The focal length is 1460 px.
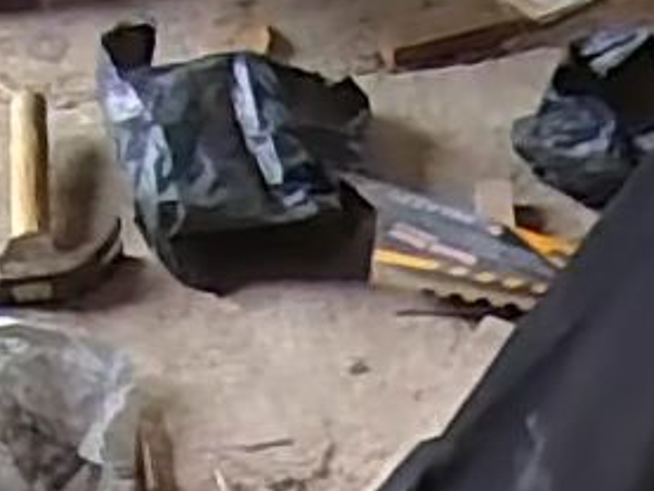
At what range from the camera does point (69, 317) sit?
98.0 centimetres

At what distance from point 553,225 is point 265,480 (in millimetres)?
329

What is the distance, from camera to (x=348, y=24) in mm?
1385

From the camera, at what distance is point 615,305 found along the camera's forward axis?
461mm

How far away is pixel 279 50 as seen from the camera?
4.438 feet

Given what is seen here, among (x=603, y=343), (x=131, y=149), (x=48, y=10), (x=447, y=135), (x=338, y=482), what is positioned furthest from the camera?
(x=48, y=10)

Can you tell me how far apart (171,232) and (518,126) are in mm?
295

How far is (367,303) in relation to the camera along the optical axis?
40.53 inches

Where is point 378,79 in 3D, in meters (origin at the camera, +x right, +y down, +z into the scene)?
(0.044, -0.141, 1.258)

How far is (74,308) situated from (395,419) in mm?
238

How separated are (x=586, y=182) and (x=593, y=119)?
4.5 cm

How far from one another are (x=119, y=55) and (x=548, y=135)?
32.1 centimetres

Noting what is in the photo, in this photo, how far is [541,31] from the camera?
4.523 ft

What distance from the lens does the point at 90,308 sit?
1.001m

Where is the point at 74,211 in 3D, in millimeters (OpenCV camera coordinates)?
(-184, -25, 1059)

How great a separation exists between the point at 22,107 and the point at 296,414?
13.64 inches

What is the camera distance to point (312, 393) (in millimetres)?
962

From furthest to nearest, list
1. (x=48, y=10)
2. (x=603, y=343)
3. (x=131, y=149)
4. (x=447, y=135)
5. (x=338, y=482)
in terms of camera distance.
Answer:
1. (x=48, y=10)
2. (x=447, y=135)
3. (x=131, y=149)
4. (x=338, y=482)
5. (x=603, y=343)

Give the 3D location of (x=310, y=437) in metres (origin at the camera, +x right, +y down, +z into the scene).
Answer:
(-0.010, 0.123, 0.927)

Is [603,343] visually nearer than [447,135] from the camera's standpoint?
Yes

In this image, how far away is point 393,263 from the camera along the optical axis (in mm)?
1009

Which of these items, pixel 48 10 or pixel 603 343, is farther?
pixel 48 10
